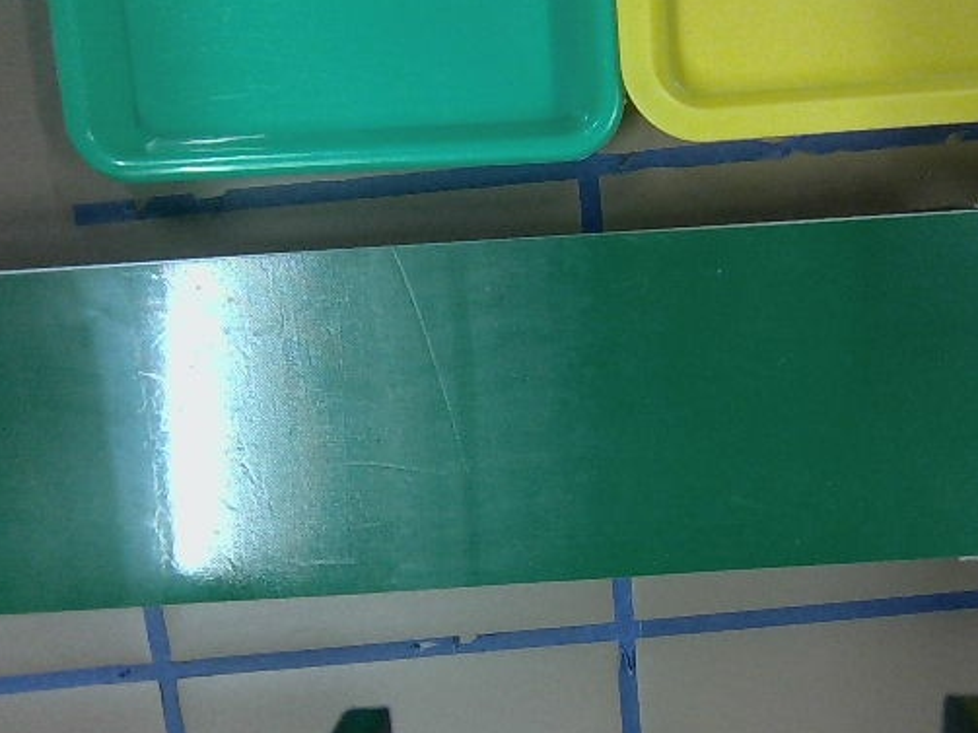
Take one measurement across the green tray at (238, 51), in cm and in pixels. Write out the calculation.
Real size ≈ 24.9 cm
Edges: (57, 55), (615, 55)
Apparent size = 615 - 57 = 558 px
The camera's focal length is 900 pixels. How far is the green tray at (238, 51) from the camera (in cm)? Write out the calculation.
Distance from the camera = focal length · real size / apparent size = 900 · 24.9 / 558 = 40.2 cm
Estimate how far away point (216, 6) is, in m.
0.416
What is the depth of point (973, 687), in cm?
48.5
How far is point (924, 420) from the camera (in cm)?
38.4
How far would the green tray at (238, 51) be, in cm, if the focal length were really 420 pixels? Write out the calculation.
Distance from the camera = focal length · real size / apparent size = 420 · 24.9 / 558 = 18.7 cm
